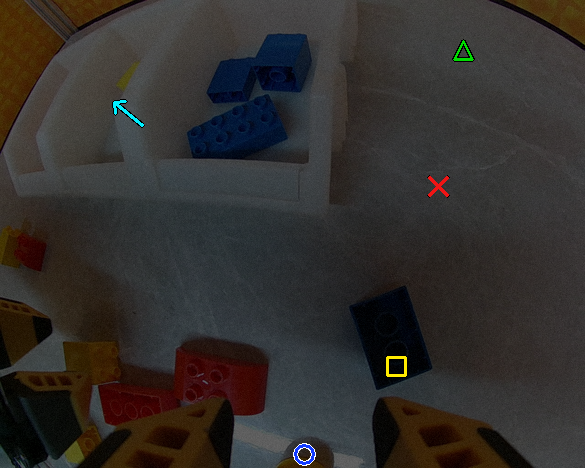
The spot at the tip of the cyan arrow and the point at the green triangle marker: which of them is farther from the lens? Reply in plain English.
Measured from the camera, the farther of the spot at the tip of the cyan arrow and the point at the green triangle marker is the spot at the tip of the cyan arrow.
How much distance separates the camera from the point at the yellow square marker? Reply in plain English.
The camera's distance to the point at the yellow square marker comes out to 5.8 inches.
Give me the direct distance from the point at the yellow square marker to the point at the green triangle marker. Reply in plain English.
The distance separating the point at the yellow square marker and the point at the green triangle marker is roughly 10.6 inches.
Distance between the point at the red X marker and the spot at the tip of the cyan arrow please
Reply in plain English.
The estimated distance from the spot at the tip of the cyan arrow to the point at the red X marker is 11.9 inches.
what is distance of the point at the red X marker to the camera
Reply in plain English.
The camera's distance to the point at the red X marker comes out to 7.1 inches.
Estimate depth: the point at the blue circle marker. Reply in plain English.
Along the camera's viewing axis, the point at the blue circle marker is 6.4 inches out.
